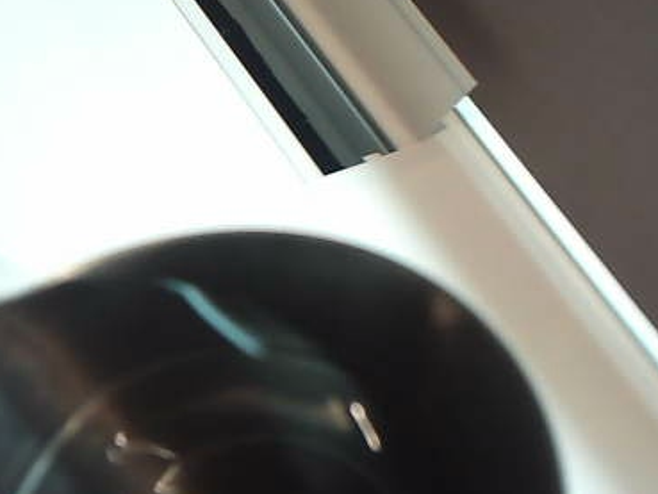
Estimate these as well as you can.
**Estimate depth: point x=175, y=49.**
Looks like 46.1 centimetres.

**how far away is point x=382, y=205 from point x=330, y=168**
They're about 3.7 centimetres apart.

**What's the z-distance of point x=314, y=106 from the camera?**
49.1 centimetres.

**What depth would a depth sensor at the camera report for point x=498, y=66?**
About 50.0 centimetres.

